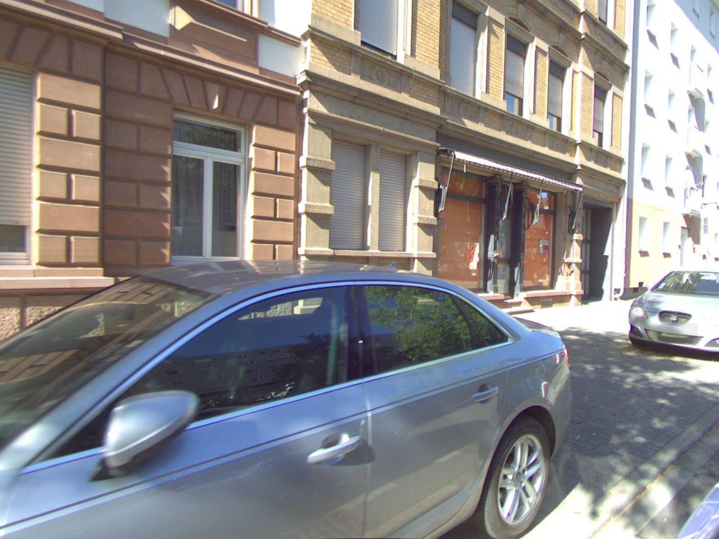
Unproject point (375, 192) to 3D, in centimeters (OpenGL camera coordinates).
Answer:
(31, 148, -886)

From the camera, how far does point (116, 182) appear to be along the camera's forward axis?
19.9 ft

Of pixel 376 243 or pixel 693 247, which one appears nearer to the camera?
pixel 376 243

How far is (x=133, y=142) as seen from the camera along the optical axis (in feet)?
20.3

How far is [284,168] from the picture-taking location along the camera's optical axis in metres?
7.63

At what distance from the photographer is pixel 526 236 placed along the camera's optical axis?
41.6ft

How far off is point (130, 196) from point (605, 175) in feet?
48.2

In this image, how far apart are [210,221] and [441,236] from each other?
222 inches

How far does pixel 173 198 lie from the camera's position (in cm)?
730

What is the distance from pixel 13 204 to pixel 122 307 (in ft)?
16.3

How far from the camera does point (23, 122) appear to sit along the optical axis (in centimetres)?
551

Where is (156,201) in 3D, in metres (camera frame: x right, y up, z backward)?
(-2.88, 0.94, -6.40)

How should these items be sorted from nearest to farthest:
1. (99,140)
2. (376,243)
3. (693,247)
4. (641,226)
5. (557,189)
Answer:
(99,140), (376,243), (557,189), (641,226), (693,247)

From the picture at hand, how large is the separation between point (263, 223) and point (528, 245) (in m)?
8.96

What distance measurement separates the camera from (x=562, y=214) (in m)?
14.0

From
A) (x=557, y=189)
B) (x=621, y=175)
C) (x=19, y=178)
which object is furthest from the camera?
(x=621, y=175)

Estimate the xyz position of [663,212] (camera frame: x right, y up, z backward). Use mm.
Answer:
(12961, 2334, -18661)

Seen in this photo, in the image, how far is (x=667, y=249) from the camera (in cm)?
1920

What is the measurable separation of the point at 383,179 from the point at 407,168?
725 millimetres

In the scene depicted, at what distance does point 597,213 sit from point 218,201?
14411mm

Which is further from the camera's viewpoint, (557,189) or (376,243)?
(557,189)

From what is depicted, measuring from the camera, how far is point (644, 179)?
17236 mm
